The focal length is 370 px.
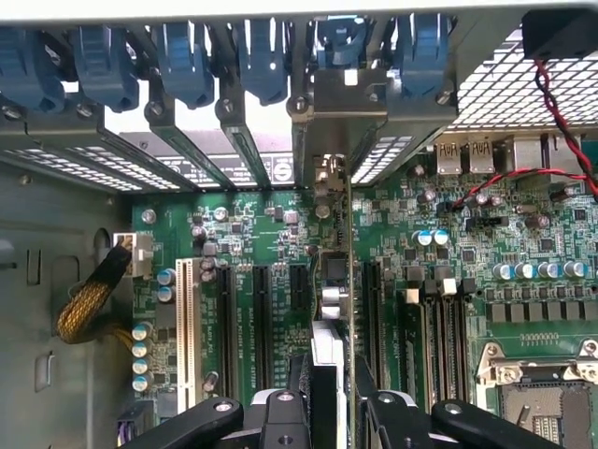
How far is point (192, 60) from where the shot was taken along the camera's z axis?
90mm

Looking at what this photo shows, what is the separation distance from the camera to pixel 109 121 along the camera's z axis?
106mm

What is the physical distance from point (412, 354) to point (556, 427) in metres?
0.092

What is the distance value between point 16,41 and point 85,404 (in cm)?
16.1

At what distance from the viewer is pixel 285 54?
95mm

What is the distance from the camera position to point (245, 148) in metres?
0.129

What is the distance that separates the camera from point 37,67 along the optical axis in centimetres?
9.1

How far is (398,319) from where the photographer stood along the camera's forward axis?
0.685 feet

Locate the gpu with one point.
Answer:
(333, 285)

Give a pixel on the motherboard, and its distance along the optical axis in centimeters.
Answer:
[271,234], 21.3 centimeters

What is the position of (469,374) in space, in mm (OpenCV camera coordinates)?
(97, 82, 206)

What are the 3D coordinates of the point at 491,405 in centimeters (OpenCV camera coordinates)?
(10.9, 10.0, 20.5)

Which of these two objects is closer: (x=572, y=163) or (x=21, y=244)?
(x=21, y=244)

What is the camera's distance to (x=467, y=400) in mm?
203

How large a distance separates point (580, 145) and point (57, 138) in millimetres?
249

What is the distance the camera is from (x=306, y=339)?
21.0 centimetres

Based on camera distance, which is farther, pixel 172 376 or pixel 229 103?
pixel 172 376

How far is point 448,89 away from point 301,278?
0.130 metres

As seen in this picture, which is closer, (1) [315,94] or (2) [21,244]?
(1) [315,94]
